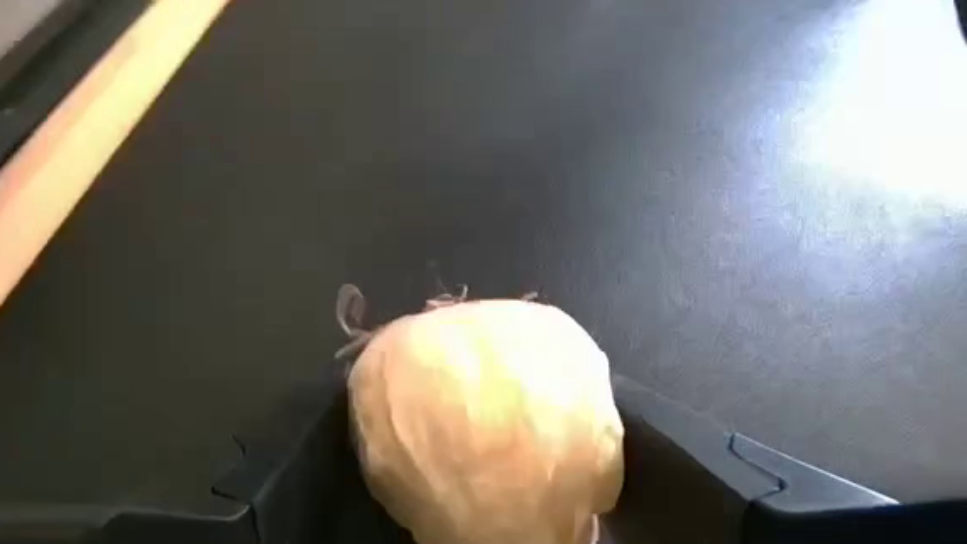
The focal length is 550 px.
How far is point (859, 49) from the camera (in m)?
0.226
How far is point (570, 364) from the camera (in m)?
0.085
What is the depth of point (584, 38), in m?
0.191
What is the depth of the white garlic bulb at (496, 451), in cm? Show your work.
Physical span ≈ 4.1 cm
Edges: (355, 451), (622, 451)
Apparent span = 622 − 355 = 267 px
Depth = focal length × physical span ÷ apparent span = 550 × 4.1 ÷ 267 = 8.4 cm
